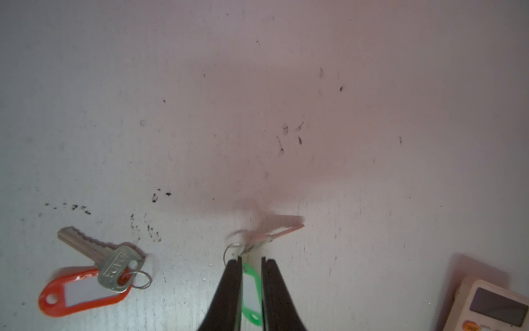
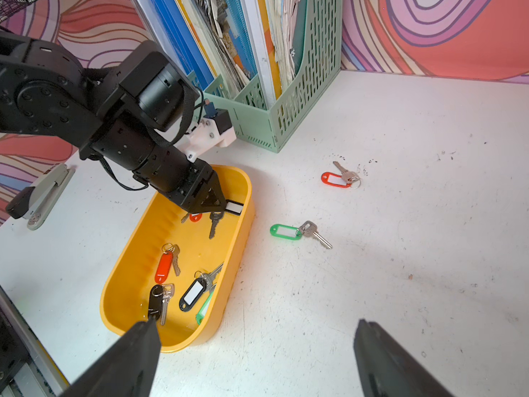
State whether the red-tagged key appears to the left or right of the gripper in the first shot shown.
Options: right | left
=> left
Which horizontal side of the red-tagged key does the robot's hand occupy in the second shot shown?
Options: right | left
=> right
